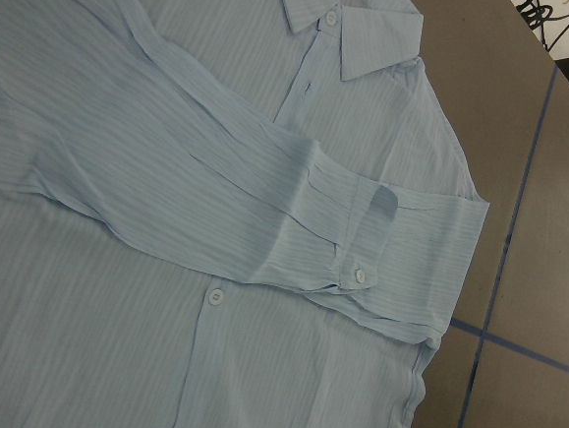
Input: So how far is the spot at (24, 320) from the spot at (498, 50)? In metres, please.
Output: ~0.578 m
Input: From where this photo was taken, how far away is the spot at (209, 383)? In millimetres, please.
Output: Roughly 349 mm.
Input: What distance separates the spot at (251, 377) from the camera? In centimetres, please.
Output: It's 37.4 cm away.
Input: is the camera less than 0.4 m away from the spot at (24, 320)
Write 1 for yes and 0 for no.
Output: 1
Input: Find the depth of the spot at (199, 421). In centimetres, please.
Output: It's roughly 34.6 cm from the lens.
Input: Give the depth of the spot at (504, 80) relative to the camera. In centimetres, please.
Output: Looks like 57.8 cm.
